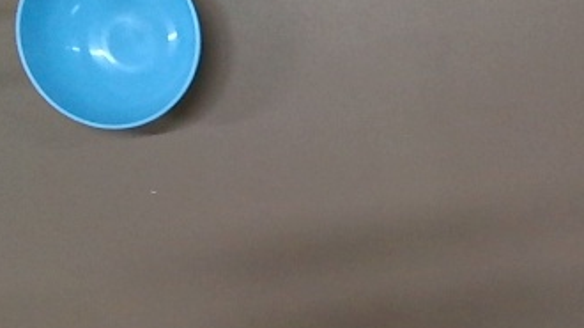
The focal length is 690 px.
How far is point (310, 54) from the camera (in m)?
0.556
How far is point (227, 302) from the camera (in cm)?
59.1
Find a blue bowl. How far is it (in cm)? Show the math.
Position in the image: (108, 29)
Edges: (16, 35), (200, 35)
Apparent span = 200 − 16 = 184 px
Real span ≈ 13.3 cm
Distance = focal length × real span / apparent span = 690 × 13.3 / 184 = 49.9 cm
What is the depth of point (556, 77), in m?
0.561
